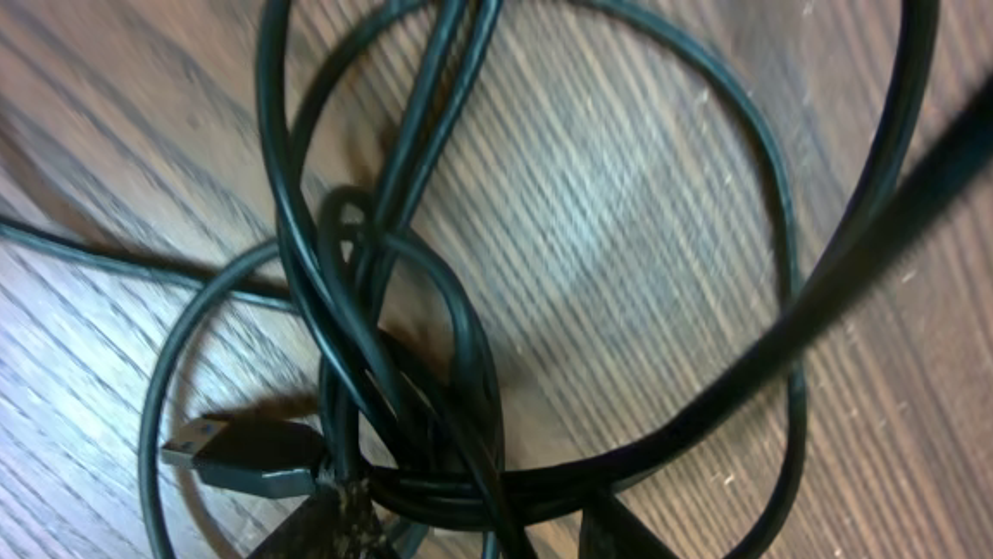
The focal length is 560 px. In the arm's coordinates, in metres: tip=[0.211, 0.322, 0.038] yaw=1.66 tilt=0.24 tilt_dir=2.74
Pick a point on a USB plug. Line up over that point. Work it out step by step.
USB plug: pixel (243, 454)
Going straight down, the gripper lands at: (466, 460)
Gap right in the image ≈ -0.049 m
Gap up in the image ≈ -0.006 m
Image right, in the arm's axes = (cos(yaw), sin(yaw)) = (cos(1.66), sin(1.66)) = (-0.089, 0.996)
Image up, in the arm's axes = (-sin(yaw), cos(yaw)) = (-0.996, -0.089)
Move = gap right · image right + gap up · image up = -0.049 · (-0.089, 0.996) + (-0.006) · (-0.996, -0.089) = (0.010, -0.048) m
New position = tip + move = (0.211, 0.322) + (0.010, -0.048) = (0.221, 0.274) m
Length of the move = √(0.010² + (-0.048)²) = 0.049 m
Lined up before the move (within 0.02 m)? 0.049 ≥ 0.02, so no
